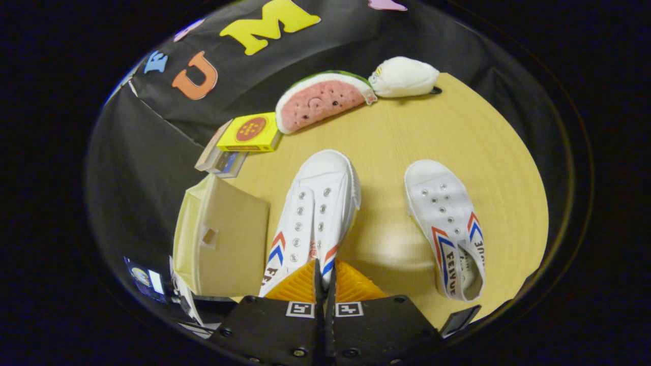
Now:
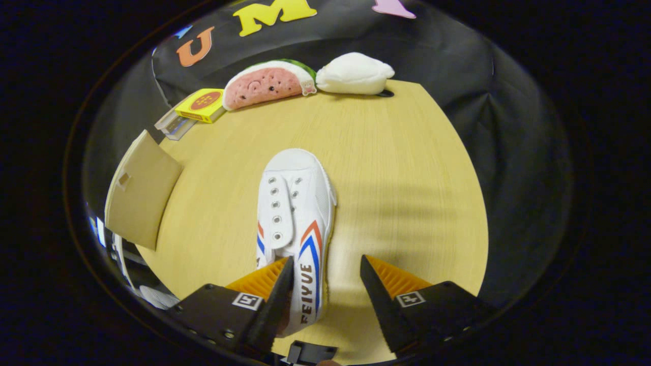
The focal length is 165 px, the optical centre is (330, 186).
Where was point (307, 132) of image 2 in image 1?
[407, 141]
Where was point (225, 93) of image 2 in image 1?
[279, 116]
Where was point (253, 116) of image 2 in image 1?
[329, 133]
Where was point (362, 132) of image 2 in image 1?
[448, 133]
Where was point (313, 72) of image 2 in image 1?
[366, 80]
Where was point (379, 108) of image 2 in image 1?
[440, 106]
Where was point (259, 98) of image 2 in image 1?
[323, 115]
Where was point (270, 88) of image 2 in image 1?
[334, 103]
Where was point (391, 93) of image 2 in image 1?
[439, 89]
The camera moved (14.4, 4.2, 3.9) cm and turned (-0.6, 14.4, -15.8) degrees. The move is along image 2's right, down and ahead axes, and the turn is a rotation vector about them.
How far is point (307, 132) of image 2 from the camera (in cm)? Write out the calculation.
Match in image 1: (407, 141)
Lens distortion: too large to triangulate
Estimated depth ~ 29.1 cm
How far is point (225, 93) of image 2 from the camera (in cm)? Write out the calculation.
Match in image 1: (279, 116)
Lens distortion: too large to triangulate
Estimated depth ~ 33.8 cm
